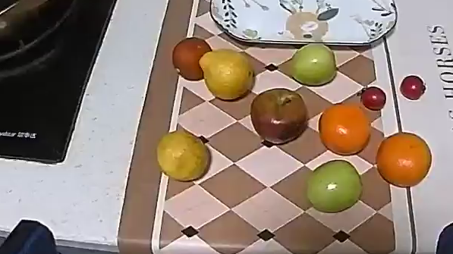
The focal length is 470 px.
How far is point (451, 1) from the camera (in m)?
0.71
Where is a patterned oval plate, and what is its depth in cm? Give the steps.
Pixel: (263, 5)
Edge pixels: (210, 5), (395, 10)
Span in pixels = sqrt((395 - 210)**2 + (10 - 5)**2) = 185 px
Actual span ~ 27.9 cm
Distance from the camera = focal length * actual span / span in pixels = 470 * 27.9 / 185 = 70.9 cm
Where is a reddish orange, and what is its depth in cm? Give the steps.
Pixel: (344, 121)
Edge pixels: (319, 128), (370, 128)
Span in pixels = 370 - 319 = 51 px
Actual span ~ 6.1 cm
Distance from the camera = focal length * actual span / span in pixels = 470 * 6.1 / 51 = 56.2 cm
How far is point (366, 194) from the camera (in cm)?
51.4
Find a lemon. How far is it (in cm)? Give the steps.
Pixel: (184, 155)
Edge pixels: (157, 155), (209, 155)
Span in pixels = 209 - 157 = 52 px
Actual span ~ 5.8 cm
Distance from the camera = focal length * actual span / span in pixels = 470 * 5.8 / 52 = 52.4 cm
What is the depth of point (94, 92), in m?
0.62
